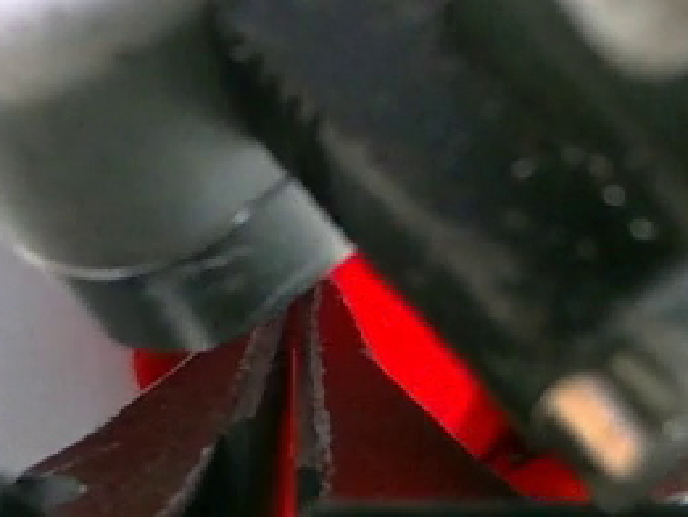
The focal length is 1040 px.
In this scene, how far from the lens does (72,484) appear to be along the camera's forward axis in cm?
7.3

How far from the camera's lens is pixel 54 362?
0.137m

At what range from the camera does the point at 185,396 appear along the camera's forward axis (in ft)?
0.318

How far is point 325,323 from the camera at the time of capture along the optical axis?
0.394ft

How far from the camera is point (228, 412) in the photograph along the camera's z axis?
9.3cm
